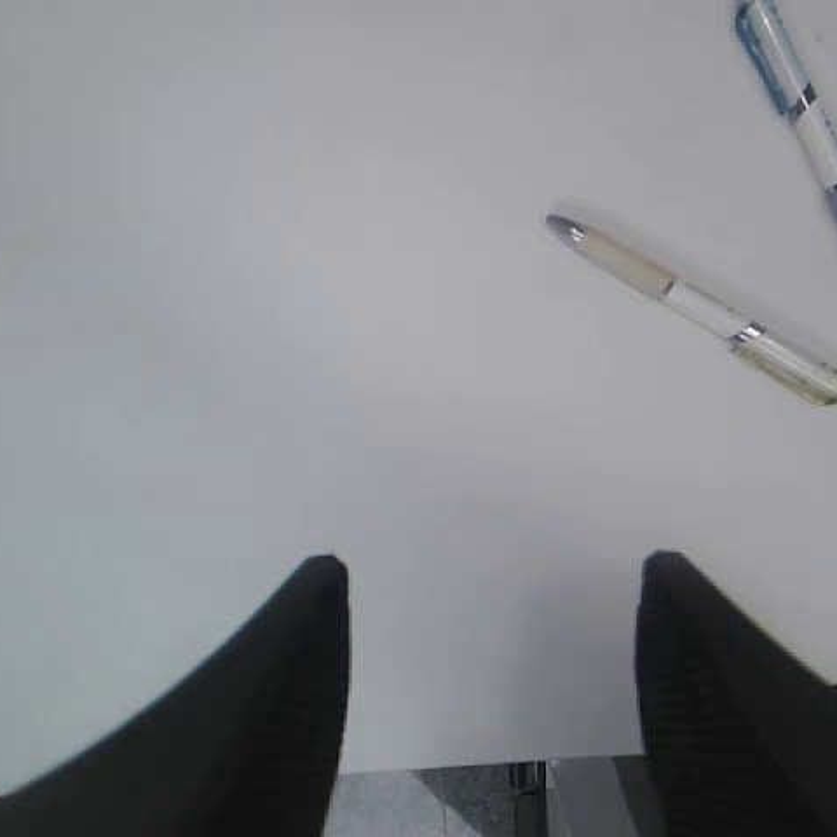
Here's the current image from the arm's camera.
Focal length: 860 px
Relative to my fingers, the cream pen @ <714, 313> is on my right.
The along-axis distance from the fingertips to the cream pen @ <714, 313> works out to two hundred twenty millimetres.
